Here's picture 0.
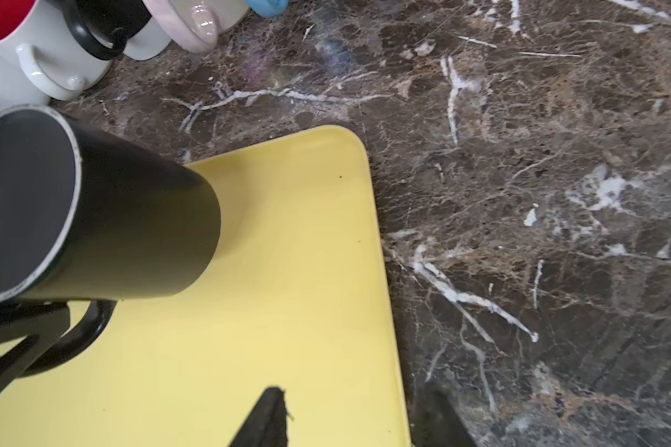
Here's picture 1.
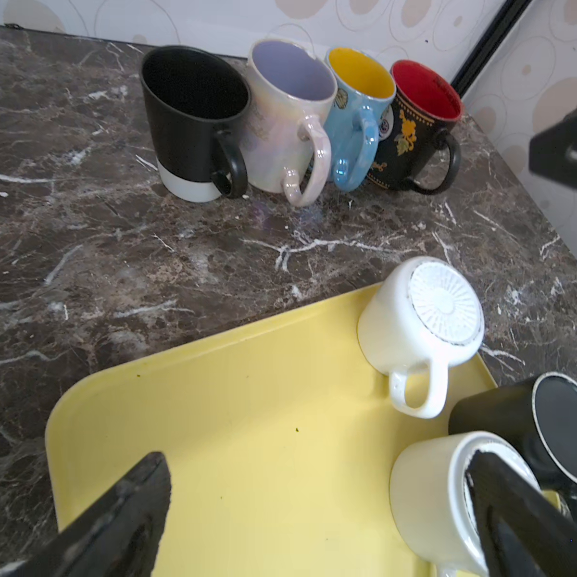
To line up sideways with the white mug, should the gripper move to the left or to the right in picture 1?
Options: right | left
right
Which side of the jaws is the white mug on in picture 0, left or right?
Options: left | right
left
